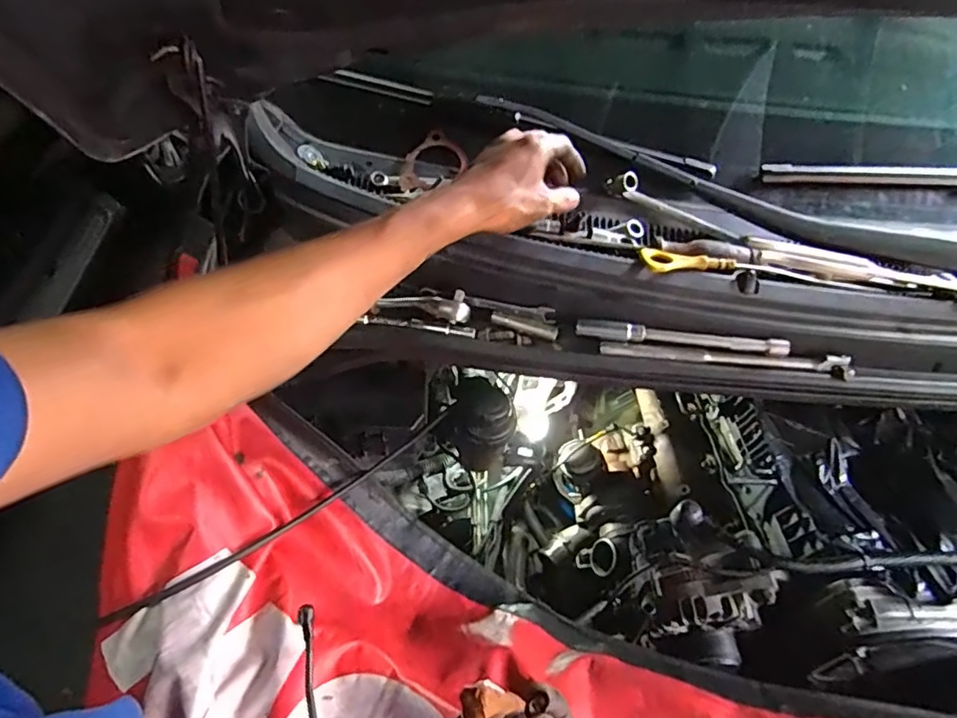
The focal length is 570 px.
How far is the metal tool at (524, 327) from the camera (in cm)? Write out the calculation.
Opposite edges: (490, 316), (558, 335)
Physical size across the view ~ 6.9 cm
Size in pixels = sqrt((558 - 490)**2 + (335 - 316)**2) = 71 px
Distance from the camera = focal length * physical size / size in pixels = 570 * 6.9 / 71 = 55.4 cm
